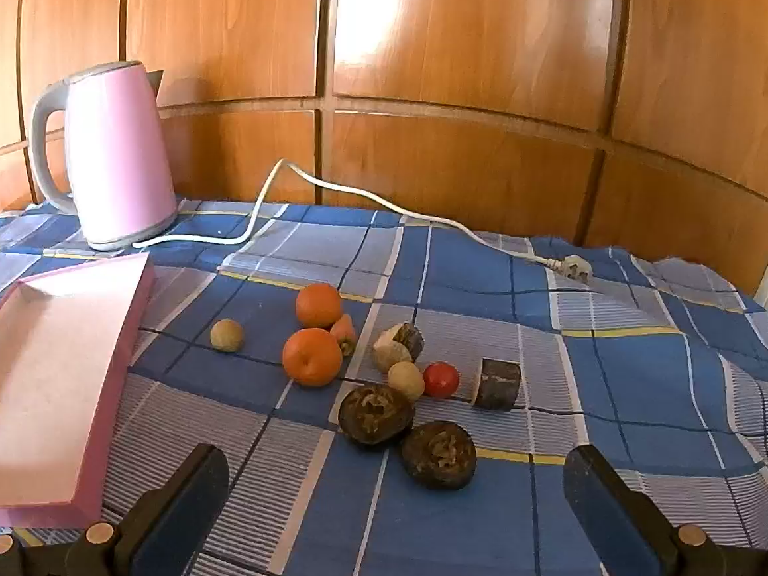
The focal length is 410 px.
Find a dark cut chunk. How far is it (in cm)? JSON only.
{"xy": [498, 385], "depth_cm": 25.6}
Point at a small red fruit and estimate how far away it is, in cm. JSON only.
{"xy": [440, 378], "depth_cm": 27.1}
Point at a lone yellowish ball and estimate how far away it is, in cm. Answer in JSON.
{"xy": [226, 335], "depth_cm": 29.0}
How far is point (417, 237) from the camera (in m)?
0.465
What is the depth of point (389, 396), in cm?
24.2
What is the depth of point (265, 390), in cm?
27.0
